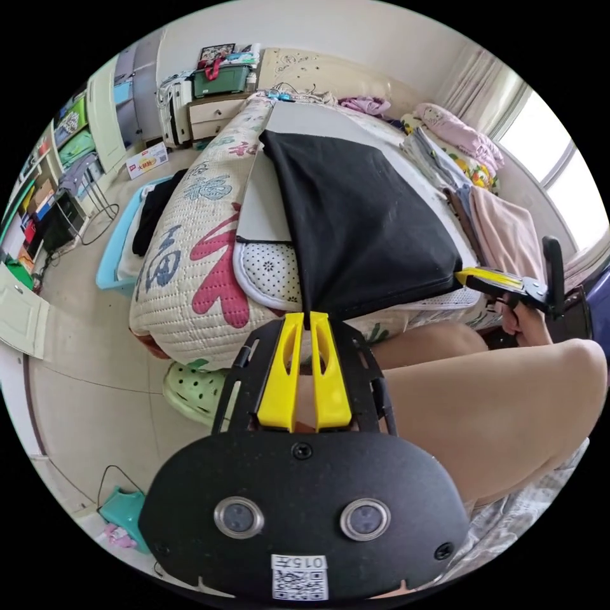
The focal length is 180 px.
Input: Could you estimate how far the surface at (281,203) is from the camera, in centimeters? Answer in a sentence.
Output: The camera is separated from the surface at (281,203) by 21.1 cm.
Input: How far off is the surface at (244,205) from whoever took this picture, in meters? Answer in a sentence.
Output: The surface at (244,205) lies at roughly 0.199 m from the camera.
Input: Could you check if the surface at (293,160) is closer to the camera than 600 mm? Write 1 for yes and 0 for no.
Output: 1
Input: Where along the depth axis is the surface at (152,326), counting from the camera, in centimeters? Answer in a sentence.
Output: The camera is separated from the surface at (152,326) by 16.0 cm.
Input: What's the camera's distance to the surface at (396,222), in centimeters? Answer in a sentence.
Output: The surface at (396,222) lies at roughly 21.9 cm from the camera.
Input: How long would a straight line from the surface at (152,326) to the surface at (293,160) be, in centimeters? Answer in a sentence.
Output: The vector from the surface at (152,326) to the surface at (293,160) has a length of 31.4 cm.
